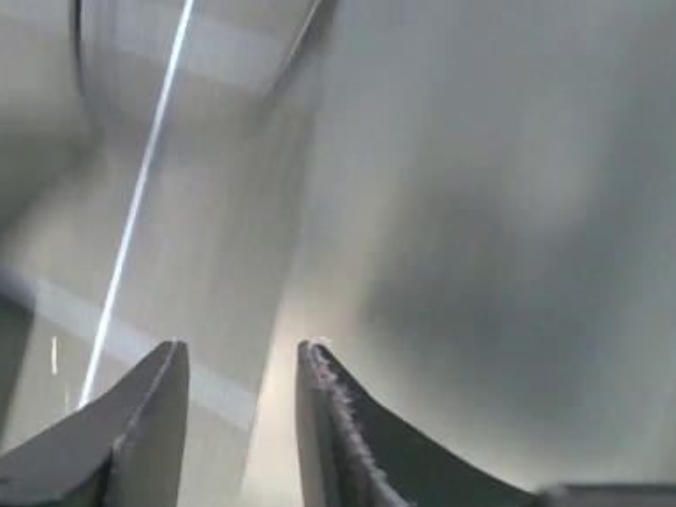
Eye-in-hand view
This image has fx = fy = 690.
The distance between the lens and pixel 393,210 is 8 in.
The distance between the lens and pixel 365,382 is 8 in.
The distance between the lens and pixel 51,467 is 3 in.
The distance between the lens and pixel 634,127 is 7 in.
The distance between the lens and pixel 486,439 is 8 in.
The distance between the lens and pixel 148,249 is 9 in.
